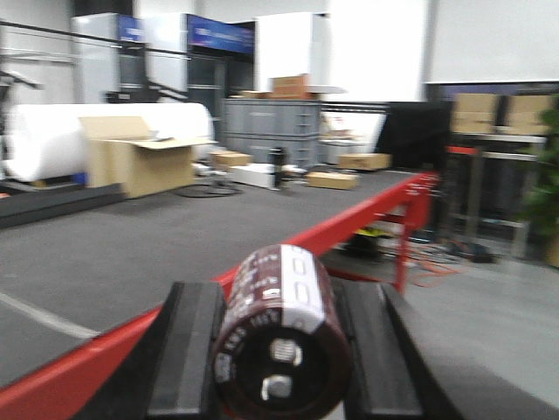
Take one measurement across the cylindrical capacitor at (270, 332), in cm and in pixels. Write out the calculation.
Physical size: about 2.7 cm
Opposite edges: (219, 332), (344, 332)
Apparent size = 344 - 219 = 125 px
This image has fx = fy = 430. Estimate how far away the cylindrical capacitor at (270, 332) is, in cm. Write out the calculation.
Distance = focal length * physical size / apparent size = 430 * 2.7 / 125 = 9.3 cm
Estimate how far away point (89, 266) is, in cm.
104.4
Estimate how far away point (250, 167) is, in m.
2.565
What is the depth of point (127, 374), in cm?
8.4
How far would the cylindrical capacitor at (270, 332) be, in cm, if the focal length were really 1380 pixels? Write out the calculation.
Distance = focal length * physical size / apparent size = 1380 * 2.7 / 125 = 29.8 cm
